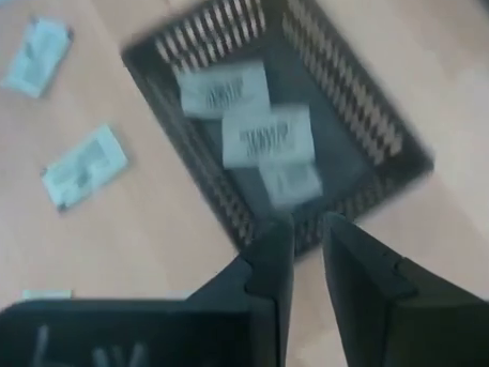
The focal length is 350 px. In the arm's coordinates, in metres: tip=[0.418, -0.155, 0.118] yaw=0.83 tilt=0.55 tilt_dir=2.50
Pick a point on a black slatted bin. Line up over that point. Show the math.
Black slatted bin: at (260, 20)
Where the gripper would land: (295, 237)
Gap right in the picture ≈ -0.022 m
Gap up in the picture ≈ 0.145 m
Picture right, in the arm's axes = (cos(yaw), sin(yaw)) = (cos(0.83), sin(0.83)) = (0.675, 0.738)
Picture up, in the arm's axes = (-sin(yaw), cos(yaw)) = (-0.738, 0.675)
Move = gap right × picture right + gap up × picture up = -0.022 × (0.675, 0.738) + 0.145 × (-0.738, 0.675) = (-0.122, 0.082) m
Target = tip + move = (0.418, -0.155) + (-0.122, 0.082) = (0.296, -0.073) m
Distance to move = √((-0.122)² + 0.082²) = 0.147 m
Lined up to begin with (within 0.02 m)? 0.147 ≥ 0.02, so no
